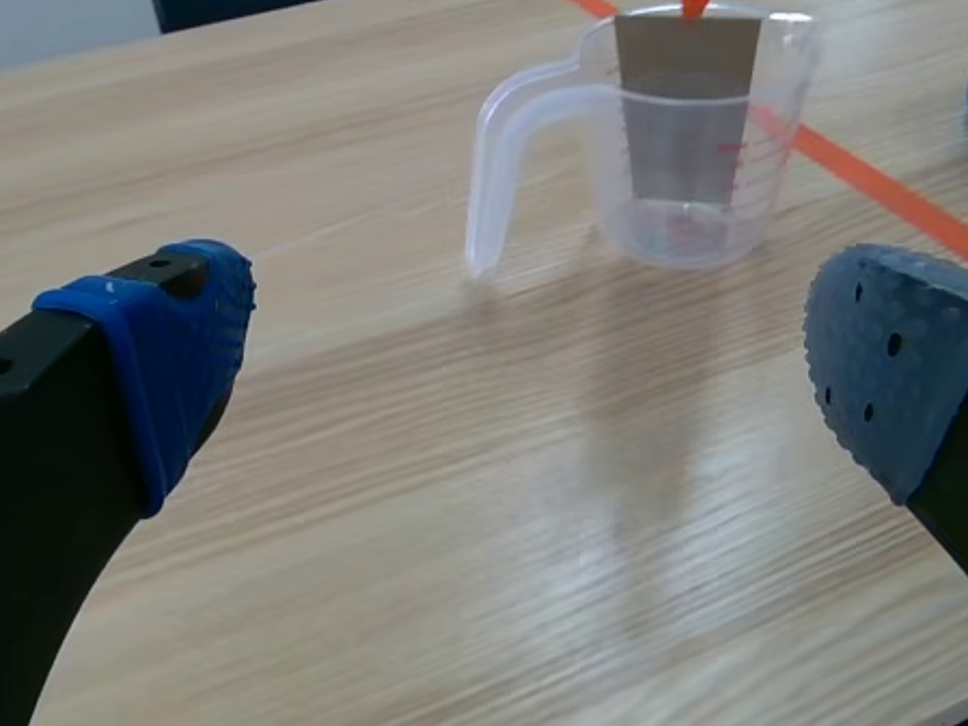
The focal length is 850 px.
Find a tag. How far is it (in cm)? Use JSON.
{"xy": [684, 147], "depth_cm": 30.8}
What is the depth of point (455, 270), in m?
0.377
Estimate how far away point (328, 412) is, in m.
0.314
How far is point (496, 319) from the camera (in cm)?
34.8
